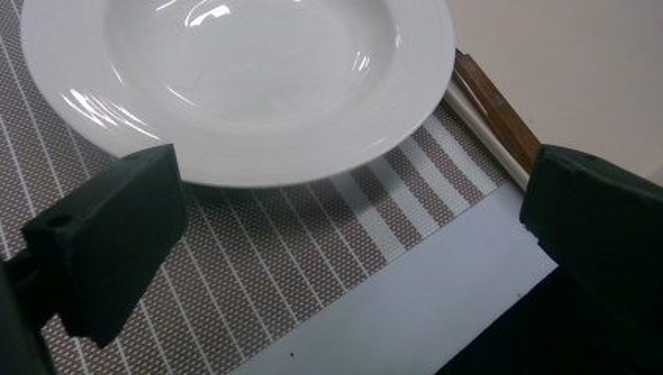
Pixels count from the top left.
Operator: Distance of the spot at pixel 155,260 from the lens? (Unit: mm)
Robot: 76 millimetres.
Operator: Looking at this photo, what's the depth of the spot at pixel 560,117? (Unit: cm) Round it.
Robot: 22 centimetres.
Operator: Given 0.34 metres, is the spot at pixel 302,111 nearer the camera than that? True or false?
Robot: True.
